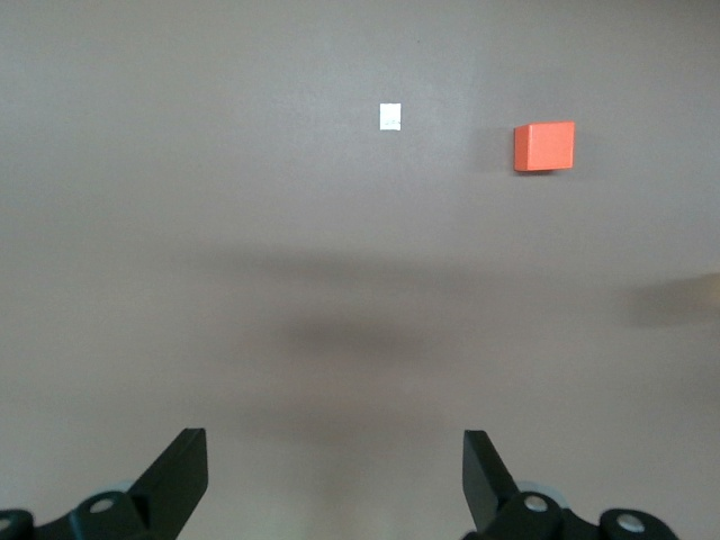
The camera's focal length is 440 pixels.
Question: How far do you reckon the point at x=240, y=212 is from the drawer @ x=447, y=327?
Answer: I can't tell, because I don't see any drawer.

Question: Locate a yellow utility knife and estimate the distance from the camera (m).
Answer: I can't tell, because I don't see any yellow utility knife.

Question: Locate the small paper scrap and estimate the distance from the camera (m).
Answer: x=389, y=117, 0.507 m

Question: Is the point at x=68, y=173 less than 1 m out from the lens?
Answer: Yep.

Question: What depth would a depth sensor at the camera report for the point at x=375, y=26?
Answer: 0.485 m.

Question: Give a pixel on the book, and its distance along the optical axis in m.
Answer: There isn't a book in this view.

